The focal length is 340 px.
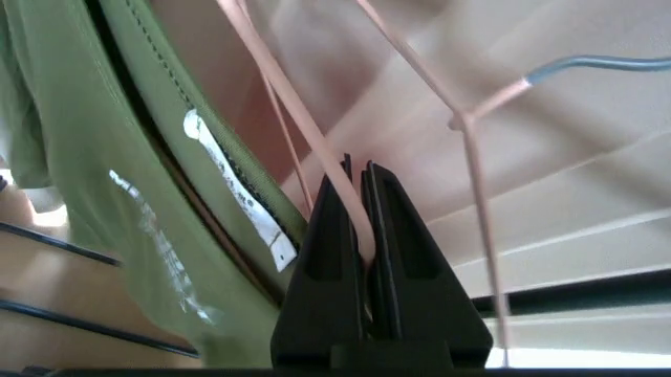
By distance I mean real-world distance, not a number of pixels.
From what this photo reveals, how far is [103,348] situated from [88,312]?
0.315 feet

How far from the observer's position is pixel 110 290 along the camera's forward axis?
0.89 meters

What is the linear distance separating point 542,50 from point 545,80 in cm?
3.4

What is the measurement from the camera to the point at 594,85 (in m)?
0.32

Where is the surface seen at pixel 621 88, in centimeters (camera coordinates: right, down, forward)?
(27.1, -9.6, 31.9)

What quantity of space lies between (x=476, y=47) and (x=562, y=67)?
7.7 cm

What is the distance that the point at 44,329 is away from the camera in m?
0.80

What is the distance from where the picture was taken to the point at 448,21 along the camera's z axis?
0.31 m

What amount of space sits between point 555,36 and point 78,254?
1.08 m

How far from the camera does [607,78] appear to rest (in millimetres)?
314

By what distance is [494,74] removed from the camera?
0.34 m

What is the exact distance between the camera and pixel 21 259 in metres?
0.82

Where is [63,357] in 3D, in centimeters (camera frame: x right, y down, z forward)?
(-64.1, 39.6, 80.0)

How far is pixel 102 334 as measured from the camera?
2.781 feet

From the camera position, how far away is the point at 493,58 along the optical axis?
1.083ft

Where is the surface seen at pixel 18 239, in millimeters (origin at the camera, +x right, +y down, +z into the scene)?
(-778, 120, 831)

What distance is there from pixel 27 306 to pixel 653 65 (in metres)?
1.18
